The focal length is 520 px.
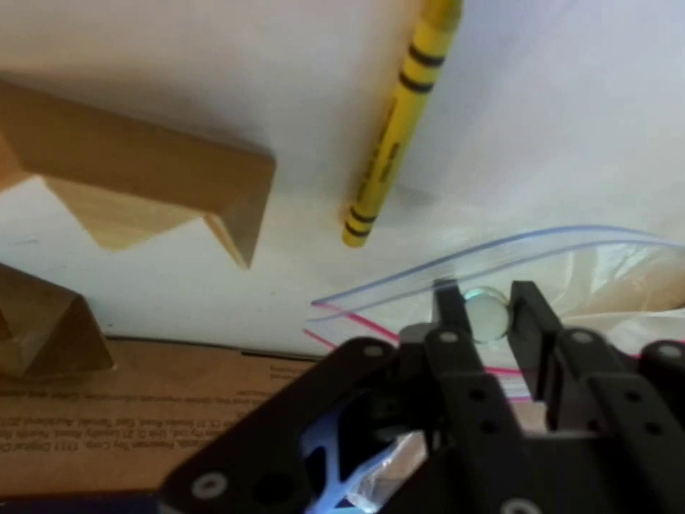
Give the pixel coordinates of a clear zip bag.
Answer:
[591,274]

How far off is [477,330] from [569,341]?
0.146 ft

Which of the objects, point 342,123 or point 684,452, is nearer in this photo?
point 684,452

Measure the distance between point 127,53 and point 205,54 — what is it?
1.4 cm

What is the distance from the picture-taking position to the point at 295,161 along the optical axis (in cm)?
13.5

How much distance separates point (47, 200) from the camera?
13.5 cm

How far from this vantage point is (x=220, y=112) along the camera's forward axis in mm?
119

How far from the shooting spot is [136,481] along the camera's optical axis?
174mm

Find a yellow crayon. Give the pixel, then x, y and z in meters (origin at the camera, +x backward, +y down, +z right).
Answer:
(387, 150), at (-0.125, -0.025, 0.011)

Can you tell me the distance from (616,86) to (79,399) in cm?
18.4

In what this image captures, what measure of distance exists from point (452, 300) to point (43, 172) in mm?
101

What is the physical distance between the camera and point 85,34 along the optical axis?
10.0cm

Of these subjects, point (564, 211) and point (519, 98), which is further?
point (564, 211)

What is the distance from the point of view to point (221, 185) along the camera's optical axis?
4.72 inches

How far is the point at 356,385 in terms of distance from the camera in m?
0.106

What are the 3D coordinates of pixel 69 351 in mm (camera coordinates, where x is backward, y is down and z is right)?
(-169, 29, -83)

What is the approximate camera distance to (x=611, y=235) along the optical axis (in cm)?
17.8

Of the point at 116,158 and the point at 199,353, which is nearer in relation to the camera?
the point at 116,158

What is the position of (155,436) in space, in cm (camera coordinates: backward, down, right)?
(-18.2, 6.0, -6.2)
